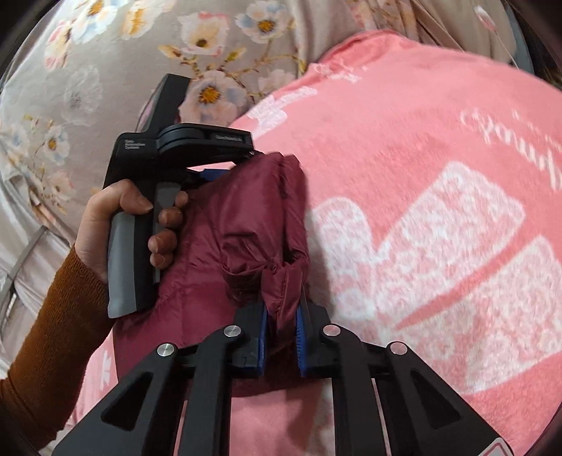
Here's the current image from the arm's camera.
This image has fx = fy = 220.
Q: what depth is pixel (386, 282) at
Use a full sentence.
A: The distance between the lens and pixel (386, 282) is 135 mm.
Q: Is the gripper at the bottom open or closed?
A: The gripper looks closed or nearly closed, pinching the maroon cloth.
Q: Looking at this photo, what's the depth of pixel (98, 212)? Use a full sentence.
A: The camera's distance to pixel (98, 212) comes out to 121 mm.
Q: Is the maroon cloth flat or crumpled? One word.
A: Crumpled
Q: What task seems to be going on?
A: Handling or folding a maroon garment
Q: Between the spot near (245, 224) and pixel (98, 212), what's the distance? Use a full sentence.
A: Pixel (98, 212) lies at a distance from the spot near (245, 224) of about 120 mm.
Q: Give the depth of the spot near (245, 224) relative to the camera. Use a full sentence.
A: The range from the camera to the spot near (245, 224) is 140 mm.
